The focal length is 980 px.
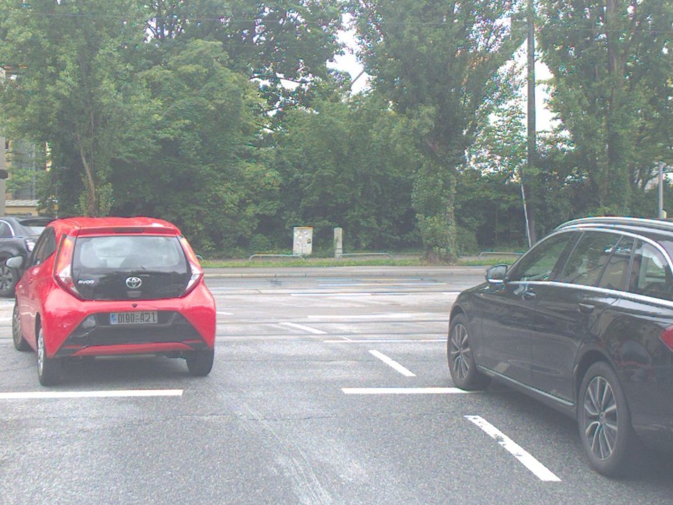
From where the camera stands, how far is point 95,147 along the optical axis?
31.2m

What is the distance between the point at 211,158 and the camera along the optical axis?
124ft

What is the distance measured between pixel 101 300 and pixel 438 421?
3.10 m

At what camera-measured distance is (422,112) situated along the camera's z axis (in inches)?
1159

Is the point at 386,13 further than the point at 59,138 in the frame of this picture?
No

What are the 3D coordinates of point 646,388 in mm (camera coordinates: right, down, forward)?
(1711, 716, 5538)

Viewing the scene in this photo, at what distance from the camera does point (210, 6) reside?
4467 centimetres

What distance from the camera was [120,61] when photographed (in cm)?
3022

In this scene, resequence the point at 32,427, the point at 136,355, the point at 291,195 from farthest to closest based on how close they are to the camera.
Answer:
the point at 291,195
the point at 136,355
the point at 32,427

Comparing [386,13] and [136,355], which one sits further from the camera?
[386,13]

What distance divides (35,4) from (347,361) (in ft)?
71.5

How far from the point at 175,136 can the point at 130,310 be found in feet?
93.2

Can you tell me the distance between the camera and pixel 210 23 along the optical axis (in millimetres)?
44711

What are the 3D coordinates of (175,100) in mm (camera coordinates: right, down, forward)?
(-6992, -6265, 41739)

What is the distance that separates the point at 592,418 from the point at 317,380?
10.5ft

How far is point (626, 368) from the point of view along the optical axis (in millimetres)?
5926

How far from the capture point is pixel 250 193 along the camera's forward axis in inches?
1502

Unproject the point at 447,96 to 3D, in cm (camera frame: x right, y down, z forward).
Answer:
(355, -476, 3136)

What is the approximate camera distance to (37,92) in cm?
3022

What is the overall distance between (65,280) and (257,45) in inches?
1994

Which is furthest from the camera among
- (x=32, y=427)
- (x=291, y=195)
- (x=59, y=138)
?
(x=291, y=195)

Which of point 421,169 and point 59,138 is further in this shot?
point 59,138

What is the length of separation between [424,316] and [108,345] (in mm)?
6999
